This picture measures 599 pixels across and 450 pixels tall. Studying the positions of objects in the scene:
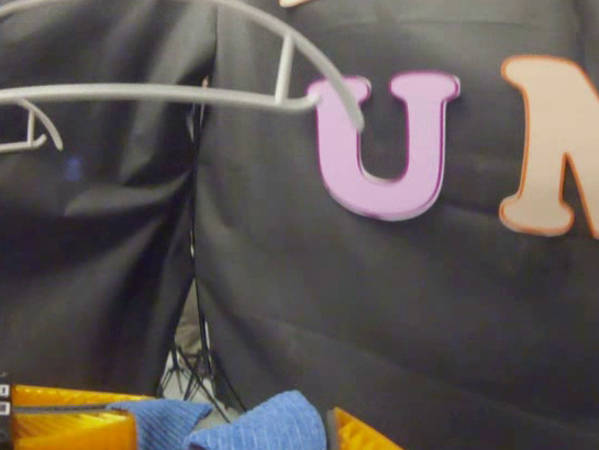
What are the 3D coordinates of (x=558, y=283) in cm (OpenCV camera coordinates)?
(39.5, 8.5, 41.9)

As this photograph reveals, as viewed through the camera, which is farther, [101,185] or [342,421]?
[101,185]

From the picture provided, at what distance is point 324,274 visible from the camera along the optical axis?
2.311 feet

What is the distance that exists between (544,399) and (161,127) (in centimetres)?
105.6

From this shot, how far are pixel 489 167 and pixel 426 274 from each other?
23.0cm

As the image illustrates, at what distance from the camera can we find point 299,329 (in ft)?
2.498

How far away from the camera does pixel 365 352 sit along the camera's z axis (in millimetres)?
657

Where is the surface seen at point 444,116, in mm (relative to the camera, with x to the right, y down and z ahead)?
(227, -203, 501)

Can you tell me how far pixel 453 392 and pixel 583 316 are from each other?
290 mm

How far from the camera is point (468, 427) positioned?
510mm

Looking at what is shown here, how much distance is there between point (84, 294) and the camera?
72.7 cm

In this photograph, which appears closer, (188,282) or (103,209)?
(103,209)

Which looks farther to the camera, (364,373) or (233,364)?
(233,364)

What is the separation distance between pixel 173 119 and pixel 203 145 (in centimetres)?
12.5

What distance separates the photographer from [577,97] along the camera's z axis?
0.342 m

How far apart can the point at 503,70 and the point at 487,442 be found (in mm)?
748

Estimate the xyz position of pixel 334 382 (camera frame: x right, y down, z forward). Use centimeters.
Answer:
(7.9, 39.9, 71.0)

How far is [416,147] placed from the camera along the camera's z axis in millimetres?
546

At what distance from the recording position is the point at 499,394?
1.563ft

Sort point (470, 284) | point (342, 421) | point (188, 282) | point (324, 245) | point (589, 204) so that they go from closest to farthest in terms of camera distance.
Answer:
1. point (342, 421)
2. point (589, 204)
3. point (470, 284)
4. point (324, 245)
5. point (188, 282)

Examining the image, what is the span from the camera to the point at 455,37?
1.499 ft

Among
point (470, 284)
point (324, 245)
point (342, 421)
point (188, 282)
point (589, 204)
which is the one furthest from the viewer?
point (188, 282)

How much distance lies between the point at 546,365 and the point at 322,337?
46.8cm
